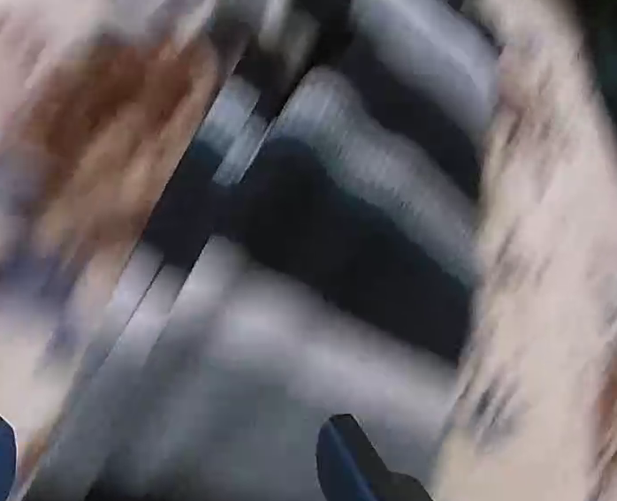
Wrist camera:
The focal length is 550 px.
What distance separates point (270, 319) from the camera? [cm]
Estimated at 27.5 cm.
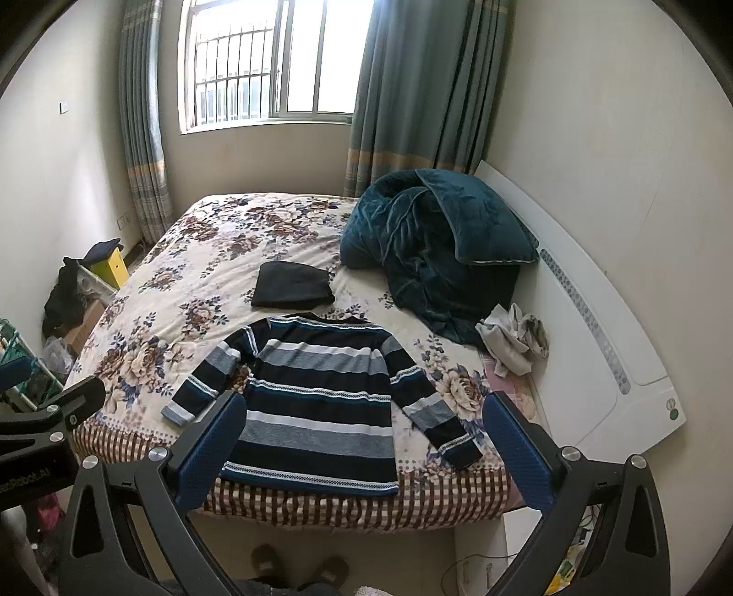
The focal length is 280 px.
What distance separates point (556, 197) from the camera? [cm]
Estimated at 83.2 cm.
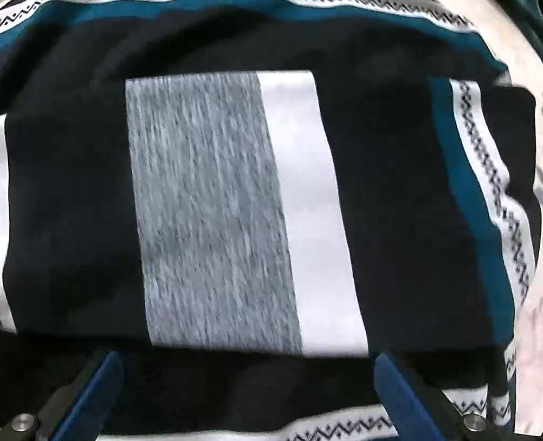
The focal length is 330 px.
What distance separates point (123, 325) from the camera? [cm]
Estimated at 13.7 cm.
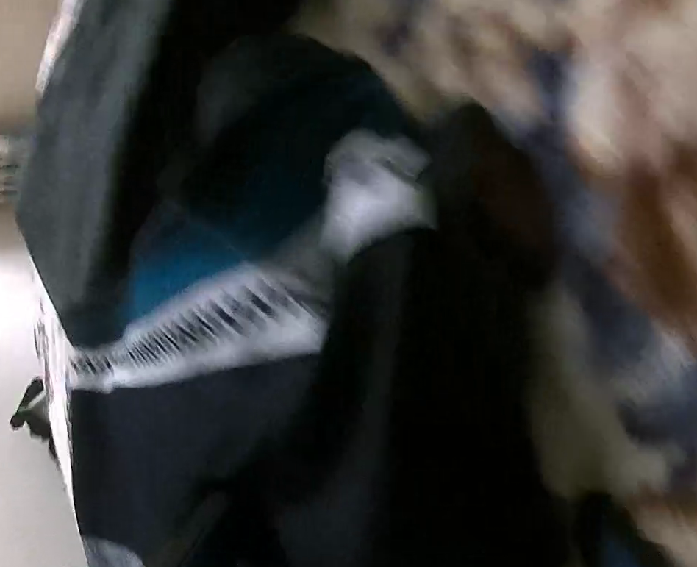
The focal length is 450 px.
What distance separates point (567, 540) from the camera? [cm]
Estimated at 8.3 cm.
